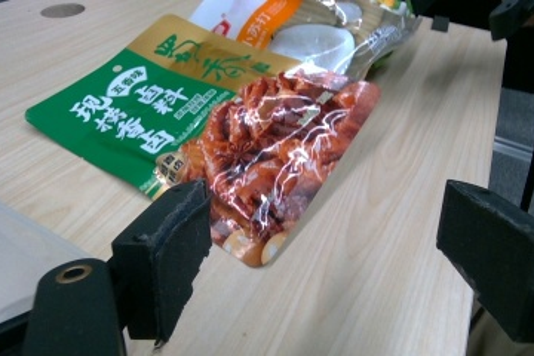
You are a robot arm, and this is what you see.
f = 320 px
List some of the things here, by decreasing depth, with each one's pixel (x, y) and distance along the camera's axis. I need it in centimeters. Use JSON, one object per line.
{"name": "clear plastic snack bag", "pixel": [347, 37], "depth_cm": 27.4}
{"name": "green food packet", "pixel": [125, 117], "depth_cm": 25.0}

